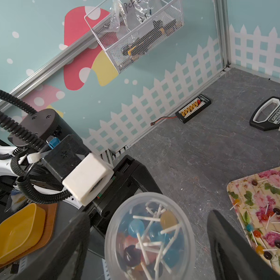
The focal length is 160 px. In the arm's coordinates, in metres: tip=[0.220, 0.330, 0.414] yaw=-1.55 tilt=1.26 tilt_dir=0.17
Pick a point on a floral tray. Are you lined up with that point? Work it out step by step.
Floral tray: at (239, 194)
Spot straight below the gripper: (221, 278)
Gap right in the picture ≈ 0.098 m
Gap up in the picture ≈ 0.163 m
Picture right, in the arm's axes = (cos(yaw), sin(yaw)) = (cos(-1.55), sin(-1.55)) = (0.021, -1.000)
Picture up, in the arm's axes = (-sin(yaw), cos(yaw)) = (1.000, 0.021)
Move = gap right * picture right + gap up * picture up = 0.098 * (0.021, -1.000) + 0.163 * (1.000, 0.021) = (0.165, -0.095) m
Target = tip + move = (0.220, 0.330) + (0.165, -0.095) = (0.385, 0.235) m
Distance to move = sqrt(0.165^2 + (-0.095)^2) = 0.190 m
Lined up (within 0.02 m)? 0.190 >= 0.02, so no
